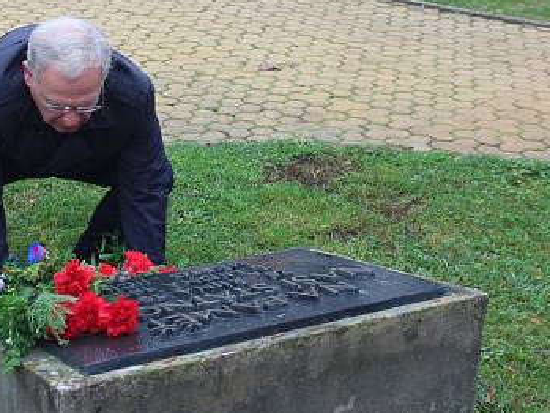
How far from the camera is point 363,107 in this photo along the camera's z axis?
24.2 feet

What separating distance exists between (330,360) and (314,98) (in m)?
4.56

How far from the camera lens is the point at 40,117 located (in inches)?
149

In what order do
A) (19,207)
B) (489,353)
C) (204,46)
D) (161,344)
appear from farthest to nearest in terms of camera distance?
(204,46), (19,207), (489,353), (161,344)

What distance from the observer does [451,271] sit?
5.16 meters

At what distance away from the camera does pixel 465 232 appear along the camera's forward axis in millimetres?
5590

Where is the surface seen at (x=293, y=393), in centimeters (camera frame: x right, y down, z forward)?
(4, 45, 303)

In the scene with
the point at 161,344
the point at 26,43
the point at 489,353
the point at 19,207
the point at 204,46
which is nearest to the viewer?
the point at 161,344

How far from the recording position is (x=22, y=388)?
287cm

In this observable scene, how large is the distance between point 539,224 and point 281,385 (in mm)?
2972

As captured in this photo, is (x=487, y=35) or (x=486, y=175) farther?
(x=487, y=35)

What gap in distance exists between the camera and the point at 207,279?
3404mm

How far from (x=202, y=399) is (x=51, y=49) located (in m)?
1.09

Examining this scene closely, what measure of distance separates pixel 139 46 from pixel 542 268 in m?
3.88

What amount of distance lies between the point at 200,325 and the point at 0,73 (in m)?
1.14

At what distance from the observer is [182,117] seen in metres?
7.01

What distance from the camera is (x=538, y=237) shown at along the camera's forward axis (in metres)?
5.59

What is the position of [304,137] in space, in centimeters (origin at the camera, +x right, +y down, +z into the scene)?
(16, -37, 679)

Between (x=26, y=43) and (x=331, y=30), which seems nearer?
(x=26, y=43)

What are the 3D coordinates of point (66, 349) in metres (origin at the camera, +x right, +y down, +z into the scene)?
(-0.49, 0.33, 2.91)

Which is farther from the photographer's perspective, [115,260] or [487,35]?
[487,35]

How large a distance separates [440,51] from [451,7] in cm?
134

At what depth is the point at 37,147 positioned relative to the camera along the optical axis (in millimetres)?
3905
